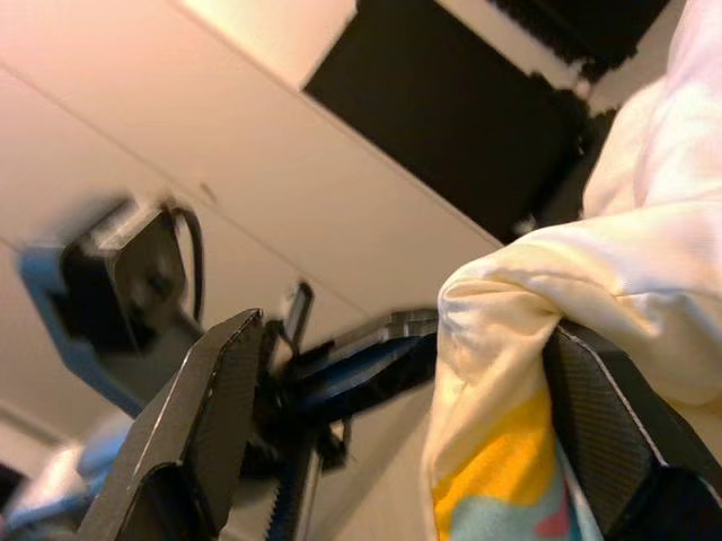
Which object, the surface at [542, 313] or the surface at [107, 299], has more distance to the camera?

surface at [107, 299]

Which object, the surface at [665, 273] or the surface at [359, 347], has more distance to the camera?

surface at [359, 347]

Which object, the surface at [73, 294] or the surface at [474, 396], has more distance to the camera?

surface at [73, 294]

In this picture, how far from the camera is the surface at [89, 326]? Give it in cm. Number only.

14.8

